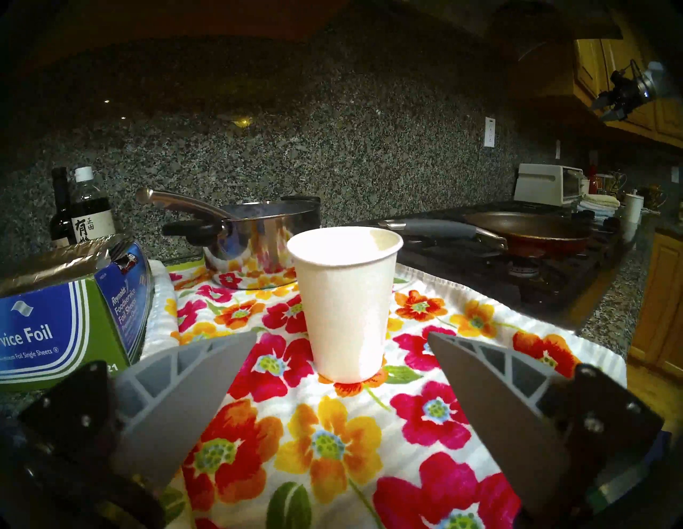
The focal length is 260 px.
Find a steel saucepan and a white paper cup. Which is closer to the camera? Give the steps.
Steel saucepan: at (243, 245), depth ~ 33.7 cm
White paper cup: at (345, 265), depth ~ 14.6 cm
Compare the depths: 14.6 < 33.7
Answer: white paper cup
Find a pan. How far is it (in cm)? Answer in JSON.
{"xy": [548, 230], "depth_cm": 43.6}
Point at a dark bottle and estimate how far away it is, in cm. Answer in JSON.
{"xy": [91, 210], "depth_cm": 34.0}
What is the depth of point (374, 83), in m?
0.638
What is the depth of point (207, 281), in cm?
38.2
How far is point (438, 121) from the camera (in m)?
0.784
